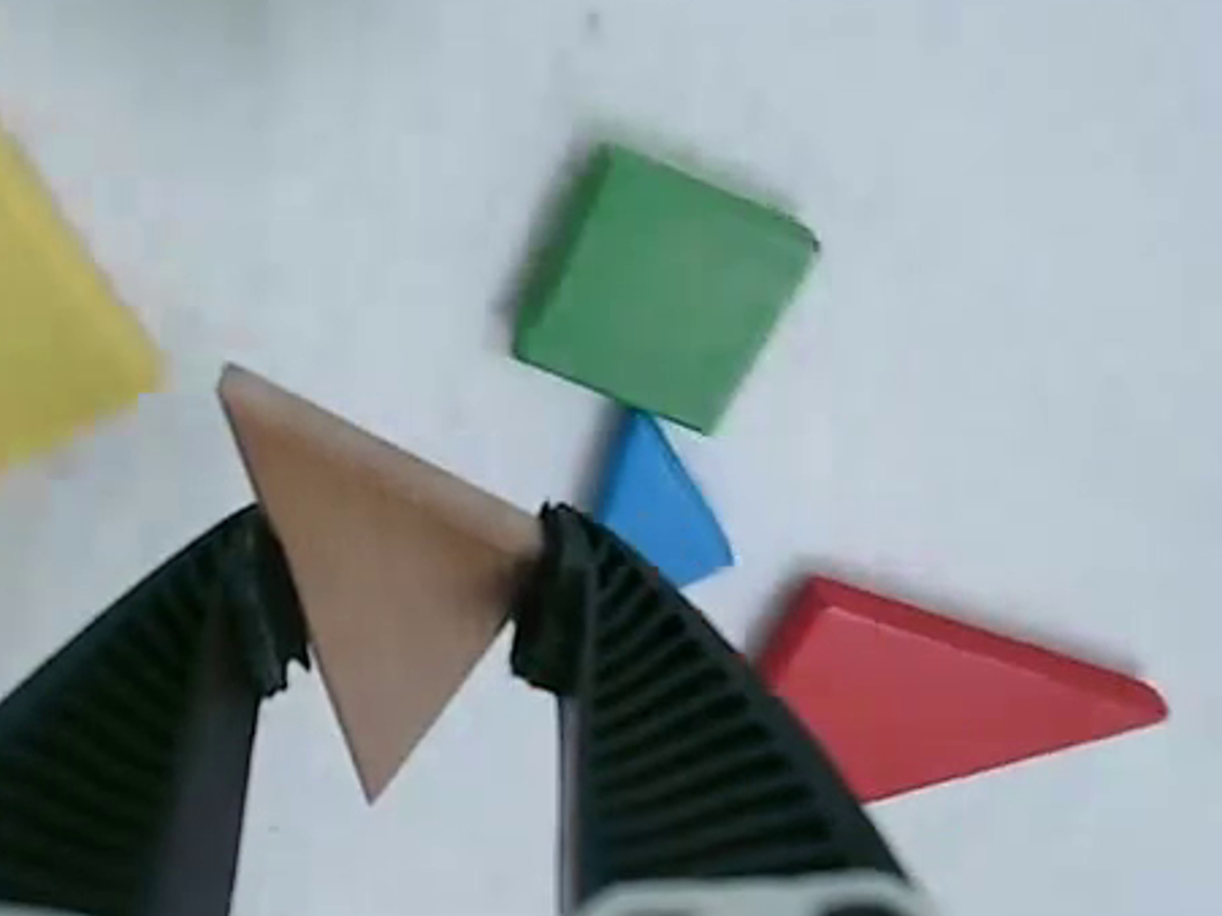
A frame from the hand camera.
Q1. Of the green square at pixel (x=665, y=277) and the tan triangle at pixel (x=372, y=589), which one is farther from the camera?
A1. the green square

